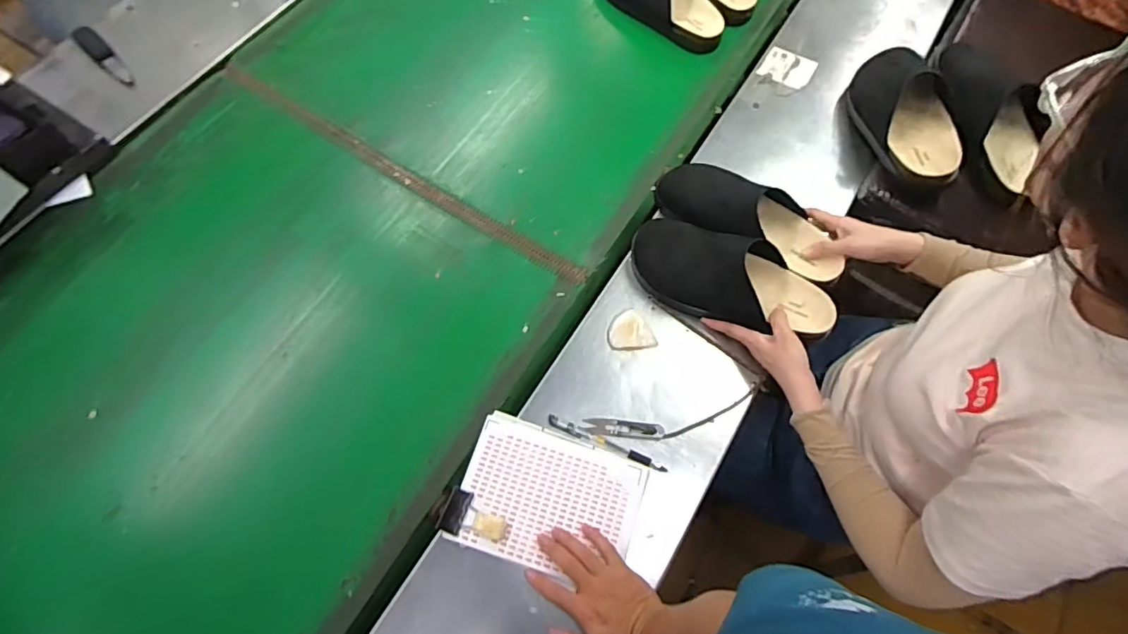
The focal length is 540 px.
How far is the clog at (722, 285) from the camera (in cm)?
73.1
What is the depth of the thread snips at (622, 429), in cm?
69.2
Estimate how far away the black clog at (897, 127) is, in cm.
81.7
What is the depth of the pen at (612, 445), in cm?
67.7
